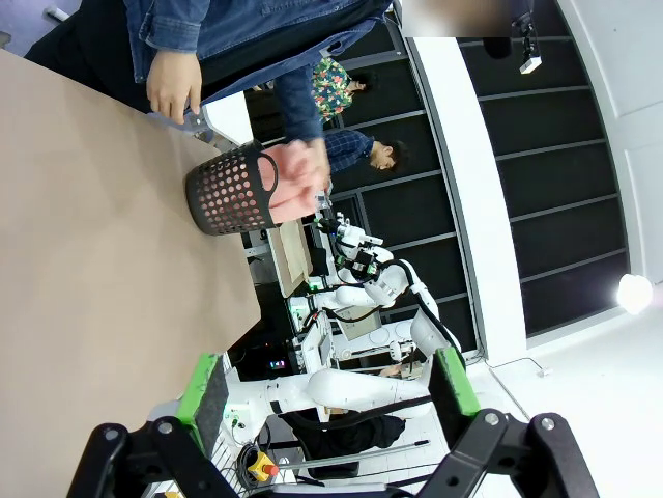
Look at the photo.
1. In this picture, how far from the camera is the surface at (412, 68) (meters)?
Roughly 4.639 m.
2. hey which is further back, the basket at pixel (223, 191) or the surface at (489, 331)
The more distant is the surface at (489, 331).
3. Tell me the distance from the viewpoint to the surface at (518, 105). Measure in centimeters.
428.9 cm, roughly.
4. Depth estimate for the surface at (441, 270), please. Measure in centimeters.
Estimated at 492.7 cm.
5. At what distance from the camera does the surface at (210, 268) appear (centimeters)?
Roughly 94.5 cm.
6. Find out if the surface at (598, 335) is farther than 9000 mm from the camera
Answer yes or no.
No.
